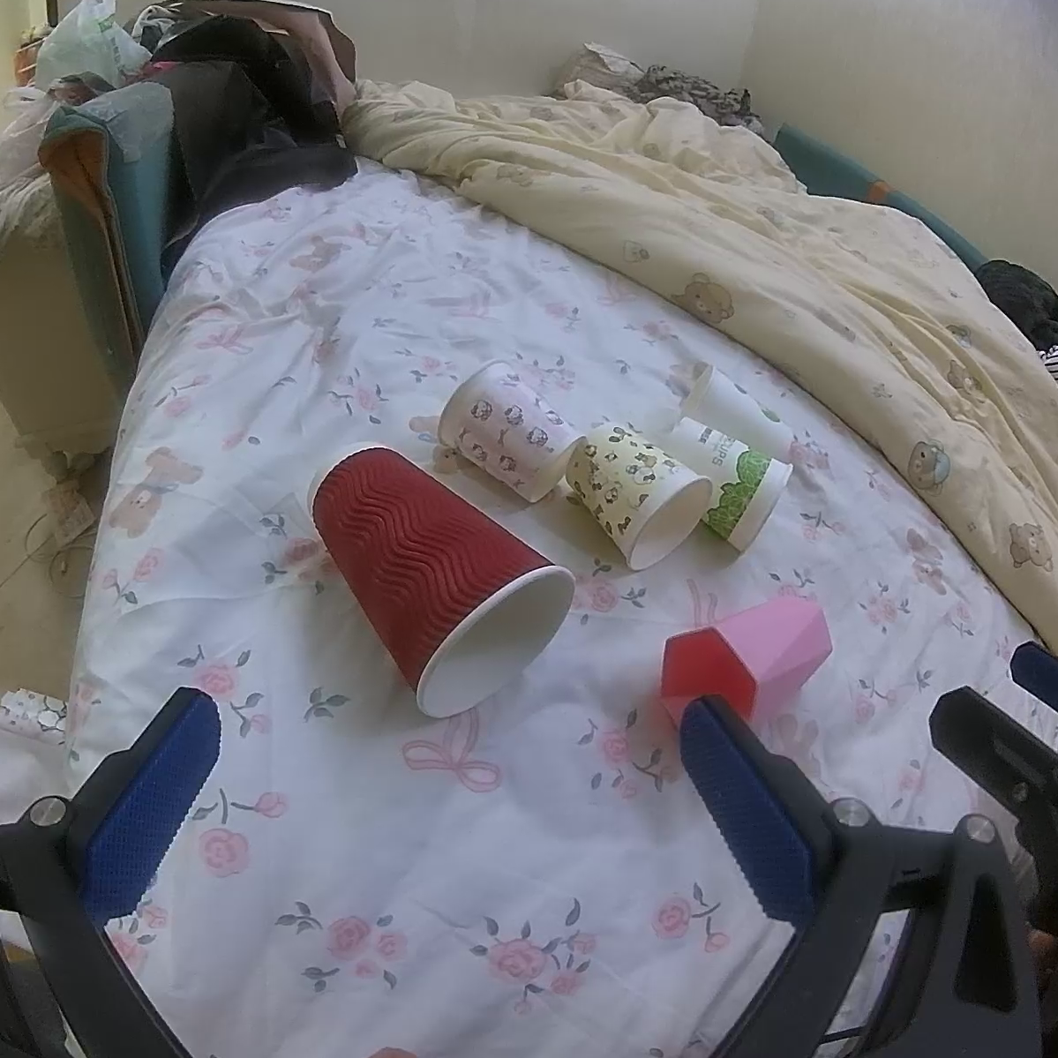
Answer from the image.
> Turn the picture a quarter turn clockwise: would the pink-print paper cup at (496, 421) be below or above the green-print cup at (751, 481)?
Above
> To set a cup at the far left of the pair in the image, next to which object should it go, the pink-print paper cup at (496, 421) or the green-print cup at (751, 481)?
The pink-print paper cup
